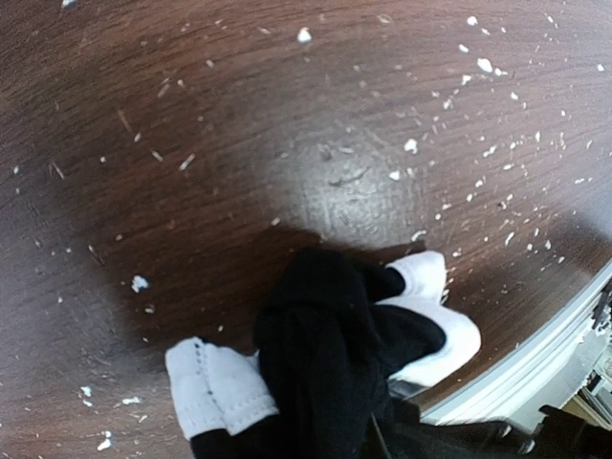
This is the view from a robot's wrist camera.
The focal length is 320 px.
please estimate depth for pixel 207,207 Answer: 73 mm
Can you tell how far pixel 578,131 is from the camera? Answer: 117 mm
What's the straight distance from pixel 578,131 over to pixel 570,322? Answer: 213 mm
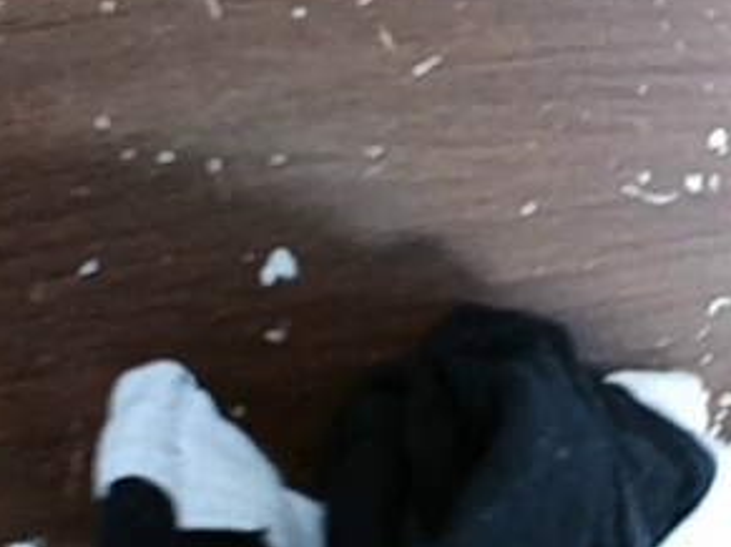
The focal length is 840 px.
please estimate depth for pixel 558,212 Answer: 127 mm
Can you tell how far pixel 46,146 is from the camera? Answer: 94 mm
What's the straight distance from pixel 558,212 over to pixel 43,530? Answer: 86 mm
